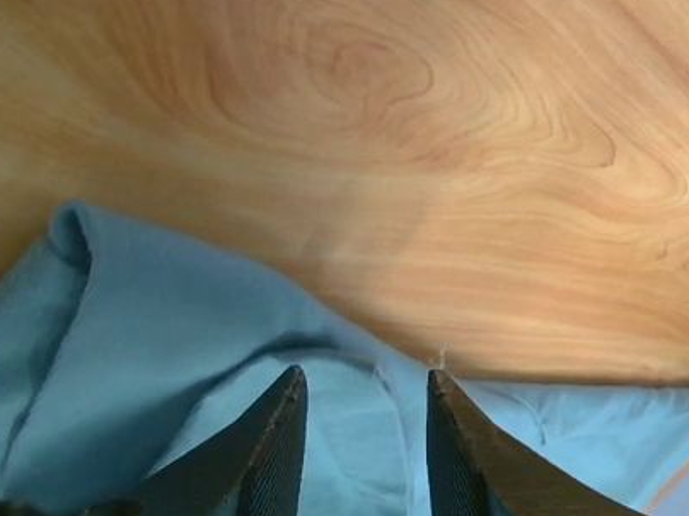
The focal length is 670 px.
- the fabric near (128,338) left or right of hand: left
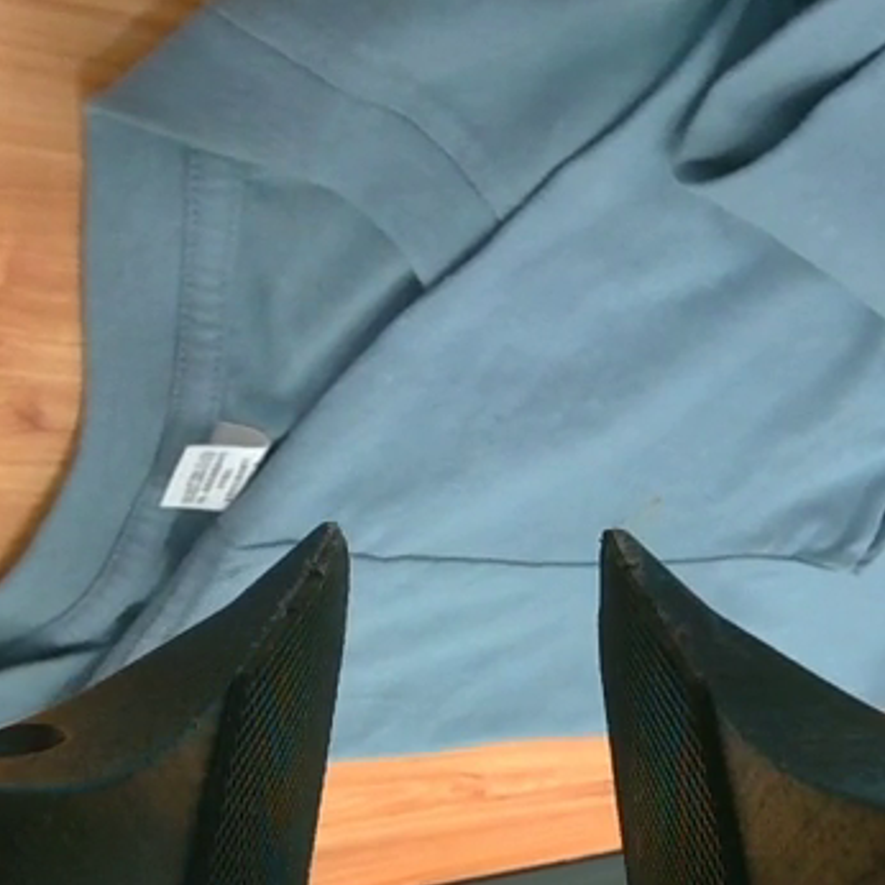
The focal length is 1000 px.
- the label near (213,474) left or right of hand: left
